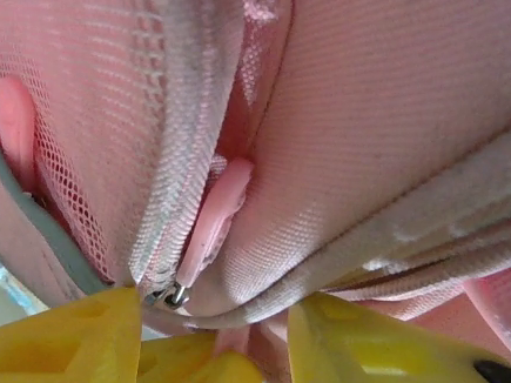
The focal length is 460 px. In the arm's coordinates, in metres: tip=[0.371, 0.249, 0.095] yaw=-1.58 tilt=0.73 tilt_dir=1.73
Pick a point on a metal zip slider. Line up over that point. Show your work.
Metal zip slider: pixel (174, 297)
Going straight down, the gripper lands at: (223, 302)
Error right in the picture: about -0.010 m
Error up in the picture: about -0.003 m
Picture right, in the arm's axes = (cos(yaw), sin(yaw)) = (cos(-1.58), sin(-1.58)) = (-0.009, -1.000)
Picture up, in the arm's axes = (-sin(yaw), cos(yaw)) = (1.000, -0.009)
Move = error right * picture right + error up * picture up = -0.010 * (-0.009, -1.000) + (-0.003) * (1.000, -0.009) = (-0.003, 0.010) m
Goal = tip + move = (0.371, 0.249) + (-0.003, 0.010) = (0.368, 0.259) m
Length of the move = sqrt((-0.003)^2 + 0.010^2) = 0.010 m
Lined up before moving (within 0.02 m)? 0.010 < 0.02, so yes
